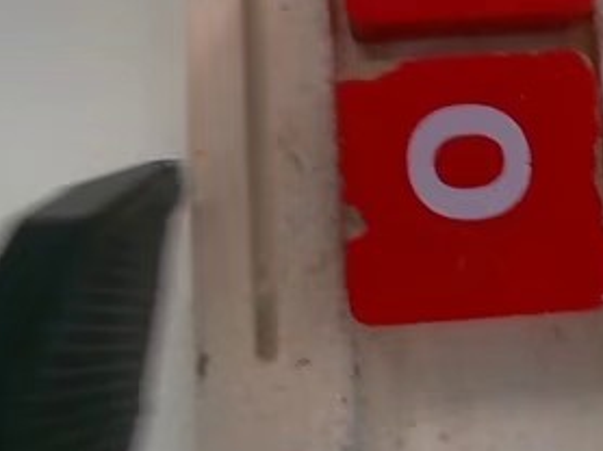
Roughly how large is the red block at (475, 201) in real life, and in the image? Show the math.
Real size ≈ 2.9 cm
Endpoints: (464, 56), (484, 318)
Apparent size = √((484 − 464)² + (318 − 56)²) = 263 px
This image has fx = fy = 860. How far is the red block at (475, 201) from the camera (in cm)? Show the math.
Distance from the camera = focal length × real size / apparent size = 860 × 2.9 / 263 = 9.5 cm
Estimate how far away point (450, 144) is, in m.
0.095
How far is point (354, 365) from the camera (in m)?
0.098
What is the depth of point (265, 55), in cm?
10.3
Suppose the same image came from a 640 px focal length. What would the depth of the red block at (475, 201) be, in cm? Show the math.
Distance from the camera = focal length × real size / apparent size = 640 × 2.9 / 263 = 7.1 cm
